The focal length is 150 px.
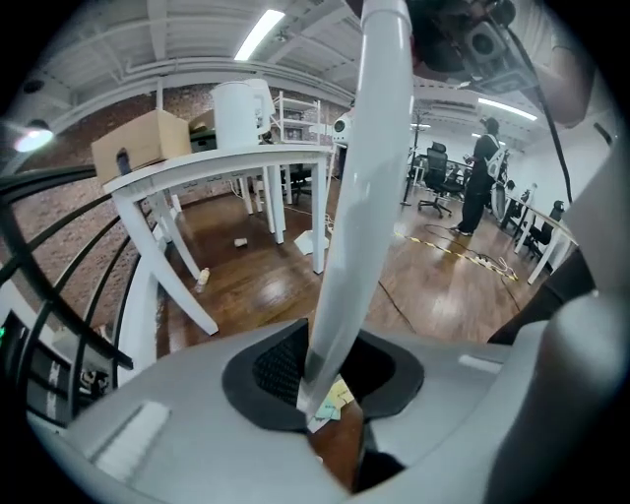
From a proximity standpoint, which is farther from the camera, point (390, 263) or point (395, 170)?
point (390, 263)

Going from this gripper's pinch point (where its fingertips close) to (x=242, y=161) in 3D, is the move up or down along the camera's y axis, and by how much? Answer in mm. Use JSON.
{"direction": "up", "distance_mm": 339}

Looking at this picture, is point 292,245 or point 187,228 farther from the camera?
point 187,228

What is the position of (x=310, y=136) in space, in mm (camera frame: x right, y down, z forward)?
(-102, -2877, 3247)

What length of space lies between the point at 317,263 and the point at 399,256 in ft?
2.47

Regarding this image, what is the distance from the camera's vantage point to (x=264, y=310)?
0.77 meters

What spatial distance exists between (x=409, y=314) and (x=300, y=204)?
2.02 metres

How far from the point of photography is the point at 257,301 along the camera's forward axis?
2.689ft

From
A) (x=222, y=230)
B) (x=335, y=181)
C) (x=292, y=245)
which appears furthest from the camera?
(x=335, y=181)

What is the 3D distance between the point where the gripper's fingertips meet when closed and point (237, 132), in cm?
56.4

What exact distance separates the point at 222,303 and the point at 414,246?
1.68 metres

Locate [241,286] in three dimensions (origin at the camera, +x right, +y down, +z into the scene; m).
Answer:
(-0.480, 0.251, 0.904)

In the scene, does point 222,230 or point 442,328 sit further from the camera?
point 222,230

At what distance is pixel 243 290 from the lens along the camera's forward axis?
878 mm

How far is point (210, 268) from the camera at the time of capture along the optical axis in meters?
1.04

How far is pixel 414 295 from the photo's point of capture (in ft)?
2.75

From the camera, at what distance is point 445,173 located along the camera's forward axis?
6.044 ft

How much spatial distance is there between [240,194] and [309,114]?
2.71m

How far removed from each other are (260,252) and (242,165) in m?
0.88

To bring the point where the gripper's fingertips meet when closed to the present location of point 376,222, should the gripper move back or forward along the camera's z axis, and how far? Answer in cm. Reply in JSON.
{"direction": "back", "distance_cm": 5.4}

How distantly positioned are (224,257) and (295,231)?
72.5 centimetres

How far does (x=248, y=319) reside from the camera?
72.0 cm

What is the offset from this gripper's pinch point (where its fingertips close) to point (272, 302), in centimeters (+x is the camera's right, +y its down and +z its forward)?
(-25.5, 26.0, 70.7)

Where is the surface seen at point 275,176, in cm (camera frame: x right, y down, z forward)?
(-29.1, -53.5, 101.4)

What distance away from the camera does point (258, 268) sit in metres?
1.06

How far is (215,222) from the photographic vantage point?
1.74m

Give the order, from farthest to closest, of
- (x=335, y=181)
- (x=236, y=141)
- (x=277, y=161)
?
(x=335, y=181)
(x=277, y=161)
(x=236, y=141)
